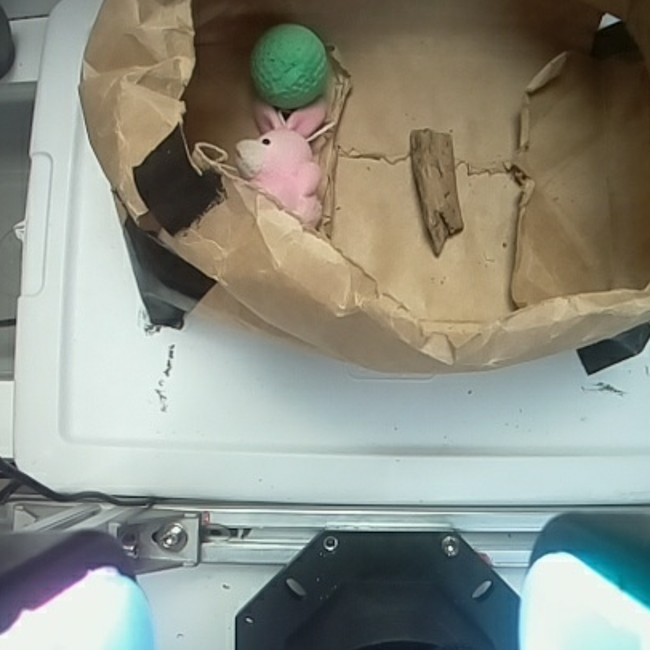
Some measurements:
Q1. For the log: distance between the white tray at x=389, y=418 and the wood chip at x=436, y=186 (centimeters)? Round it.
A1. About 12 centimeters.

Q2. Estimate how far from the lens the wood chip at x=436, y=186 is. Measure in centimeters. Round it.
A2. About 27 centimeters.

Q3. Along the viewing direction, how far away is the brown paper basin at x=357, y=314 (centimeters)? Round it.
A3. About 16 centimeters.

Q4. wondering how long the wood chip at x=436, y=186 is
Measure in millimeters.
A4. About 62 millimeters.

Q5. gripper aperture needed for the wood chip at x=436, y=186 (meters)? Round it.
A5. About 0.02 meters.

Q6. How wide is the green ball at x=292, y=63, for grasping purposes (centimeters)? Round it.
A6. About 4 centimeters.

